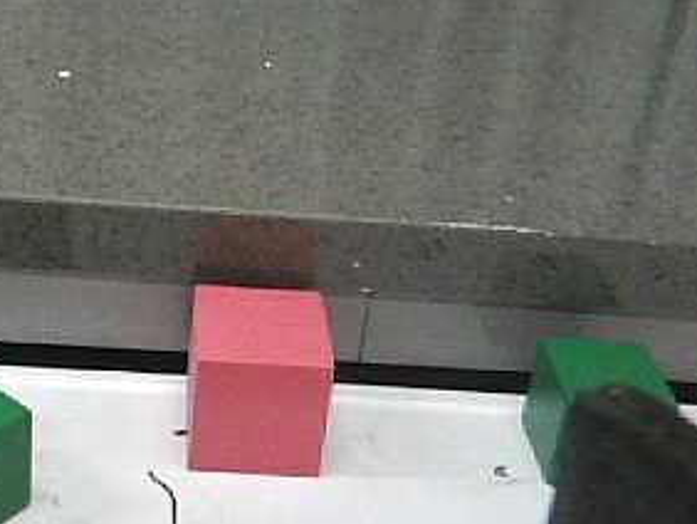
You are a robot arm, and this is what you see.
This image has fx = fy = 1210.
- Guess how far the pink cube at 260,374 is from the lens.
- Approx. 51.4 centimetres.
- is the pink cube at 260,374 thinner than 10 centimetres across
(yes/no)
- Yes.
